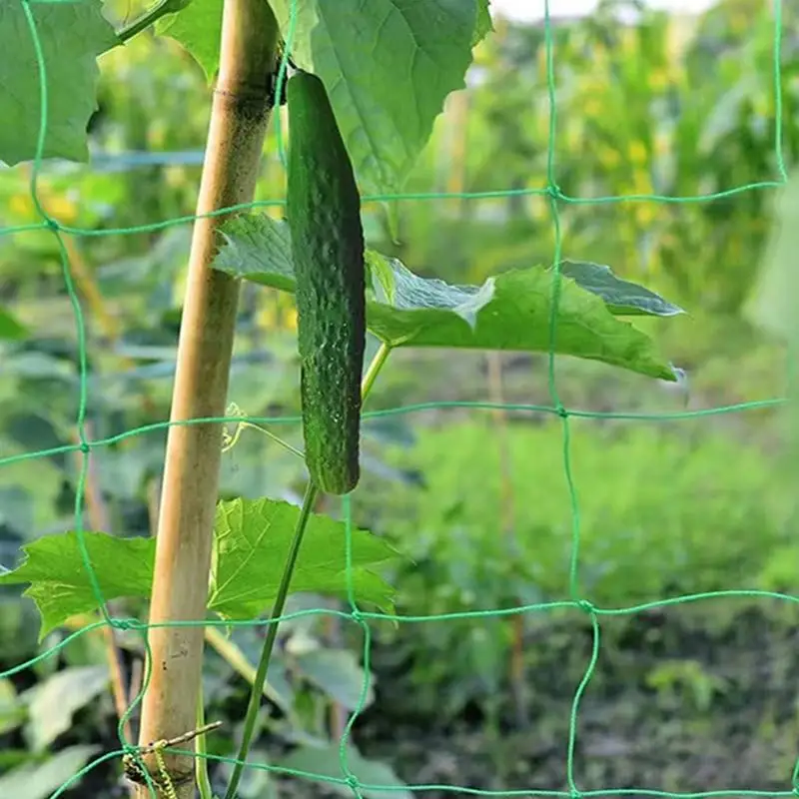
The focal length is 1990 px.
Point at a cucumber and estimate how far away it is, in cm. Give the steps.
Location: (325, 285)
Edges: (313, 75), (340, 491)
Apparent span = sqrt((340 - 313)^2 + (491 - 75)^2) = 417 px
True span ≈ 19.1 cm
Distance from the camera = focal length * true span / apparent span = 1990 * 19.1 / 417 = 91.1 cm
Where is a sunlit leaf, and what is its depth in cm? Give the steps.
Location: (465, 306)
Edges: (222, 254), (669, 366)
Apparent span = sqrt((669 - 222)^2 + (366 - 254)^2) = 461 px
True span ≈ 21.8 cm
Distance from the camera = focal length * true span / apparent span = 1990 * 21.8 / 461 = 94.1 cm
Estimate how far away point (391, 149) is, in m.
0.975
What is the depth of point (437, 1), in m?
0.950
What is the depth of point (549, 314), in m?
0.945
